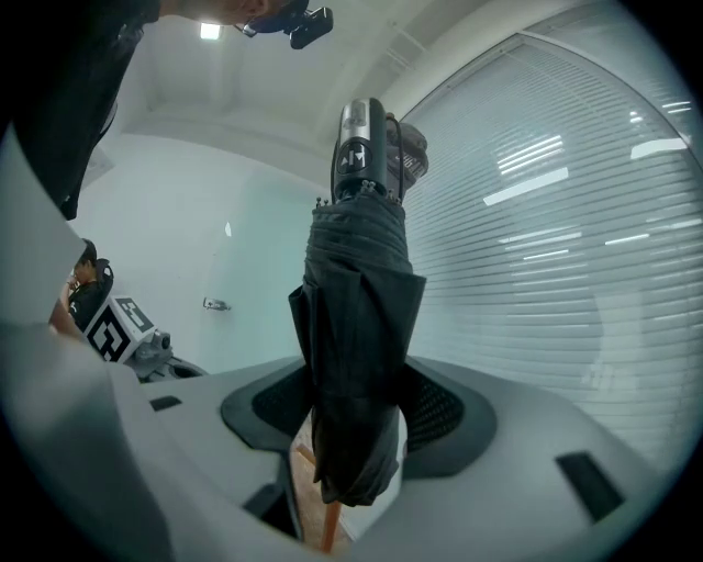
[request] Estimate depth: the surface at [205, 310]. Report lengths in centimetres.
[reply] Looks like 103.1 cm.
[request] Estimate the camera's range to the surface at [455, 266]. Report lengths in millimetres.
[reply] Approximately 393 mm.
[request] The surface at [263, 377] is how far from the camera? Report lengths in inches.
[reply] I'd say 2.6 in.
